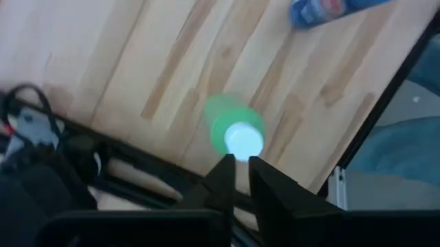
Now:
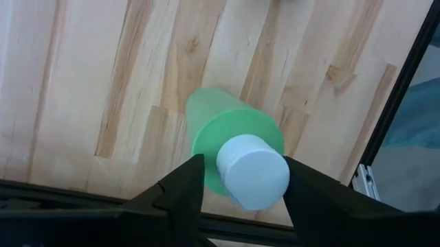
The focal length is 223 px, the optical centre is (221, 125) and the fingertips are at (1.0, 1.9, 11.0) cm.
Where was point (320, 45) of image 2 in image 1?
[319, 68]
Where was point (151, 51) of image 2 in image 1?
[198, 49]
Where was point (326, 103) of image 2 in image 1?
[317, 112]
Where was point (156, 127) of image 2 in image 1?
[189, 104]
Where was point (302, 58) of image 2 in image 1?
[304, 76]
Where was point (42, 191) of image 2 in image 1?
[98, 134]
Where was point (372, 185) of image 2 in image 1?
[342, 184]
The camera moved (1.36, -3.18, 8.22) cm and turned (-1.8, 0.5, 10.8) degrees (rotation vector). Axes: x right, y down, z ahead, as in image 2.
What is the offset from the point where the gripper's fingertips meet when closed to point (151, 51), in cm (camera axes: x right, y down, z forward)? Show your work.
Match in image 1: (198, 49)
Lens distortion: small
Without the rotation = (198, 49) rotated by (1.8, -0.5, -10.8) degrees = (181, 47)
Disparity in x = 181 - 151 = 30 px
Pixels from centre = 181 - 221 = -40 px
Depth = (focal length * move right - pixels from centre * move ahead) / disparity = (223 * 1.36 - (-40) * 8.22) / 30 = (303.28 - (-328.8)) / 30 = 632.08 / 30 = 21.1 cm
Right of the camera = (x - centre x) * depth / focal length = (151 - 221) * 21.1 / 223 = -6.6 cm
Down from the camera = (y - centre y) * depth / focal length = (51 - 125) * 21.1 / 223 = -7.0 cm
From the fingertips = (right, down, depth) - fingertips = (-6.6, -7.0, 21.1) - (1.0, 1.9, 11.0) = (-7.6, -8.9, 10.1) cm
Would the fingertips close on that exact spot? no
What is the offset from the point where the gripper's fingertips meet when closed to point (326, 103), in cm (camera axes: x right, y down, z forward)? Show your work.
Match in image 1: (317, 112)
Lens distortion: small
Without the rotation = (317, 112) rotated by (1.8, -0.5, -10.8) degrees = (310, 87)
Disparity in x = 310 - 326 = -16 px
Pixels from centre = 310 - 221 = 89 px
Depth = (focal length * move right - pixels from centre * move ahead) / disparity = (223 * 1.36 - 89 * 8.22) / (-16) = (303.28 - 731.58) / (-16) = -428.3 / (-16) = 26.8 cm
Right of the camera = (x - centre x) * depth / focal length = (326 - 221) * 26.8 / 223 = 12.6 cm
Down from the camera = (y - centre y) * depth / focal length = (103 - 125) * 26.8 / 223 = -2.6 cm
From the fingertips = (right, down, depth) - fingertips = (12.6, -2.6, 26.8) - (1.0, 1.9, 11.0) = (11.6, -4.5, 15.8) cm
Would the fingertips close on that exact spot? no
